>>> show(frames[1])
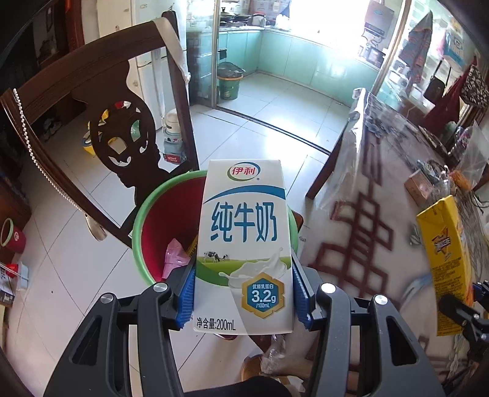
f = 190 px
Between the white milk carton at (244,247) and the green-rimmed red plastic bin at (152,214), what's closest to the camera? The white milk carton.
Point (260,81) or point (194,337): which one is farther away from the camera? Point (260,81).
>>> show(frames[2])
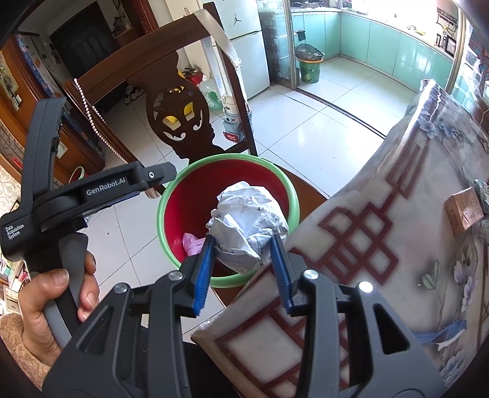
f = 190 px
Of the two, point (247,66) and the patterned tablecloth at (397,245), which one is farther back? Point (247,66).
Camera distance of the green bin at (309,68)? 144 centimeters.
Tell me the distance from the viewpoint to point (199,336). 15 centimeters.
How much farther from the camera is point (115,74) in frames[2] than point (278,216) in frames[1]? 18 centimeters.
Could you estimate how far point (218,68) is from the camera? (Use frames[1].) 148 centimeters.
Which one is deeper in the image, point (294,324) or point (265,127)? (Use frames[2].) Point (265,127).
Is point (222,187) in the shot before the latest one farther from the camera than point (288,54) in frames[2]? No.
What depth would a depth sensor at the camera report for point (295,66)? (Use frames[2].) 138 centimeters.
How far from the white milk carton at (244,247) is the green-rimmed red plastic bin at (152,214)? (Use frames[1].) 24 centimeters.
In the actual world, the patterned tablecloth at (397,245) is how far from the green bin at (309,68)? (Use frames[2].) 185 centimeters.
